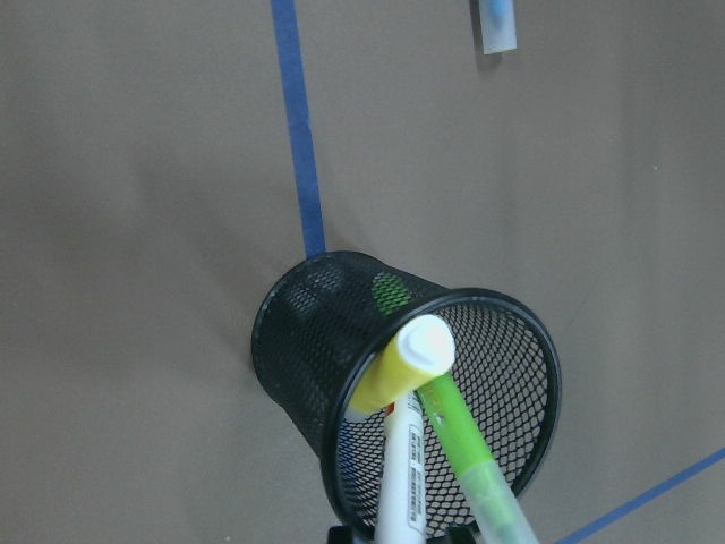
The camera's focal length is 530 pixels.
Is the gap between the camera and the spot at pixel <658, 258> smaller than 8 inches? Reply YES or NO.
NO

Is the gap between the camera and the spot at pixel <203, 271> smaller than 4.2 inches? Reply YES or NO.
NO

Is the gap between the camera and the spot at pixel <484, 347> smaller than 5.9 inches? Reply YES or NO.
NO

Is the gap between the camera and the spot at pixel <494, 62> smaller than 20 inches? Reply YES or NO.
YES

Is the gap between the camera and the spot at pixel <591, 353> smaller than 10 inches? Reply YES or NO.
NO

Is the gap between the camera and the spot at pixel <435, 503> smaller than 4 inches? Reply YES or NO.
NO

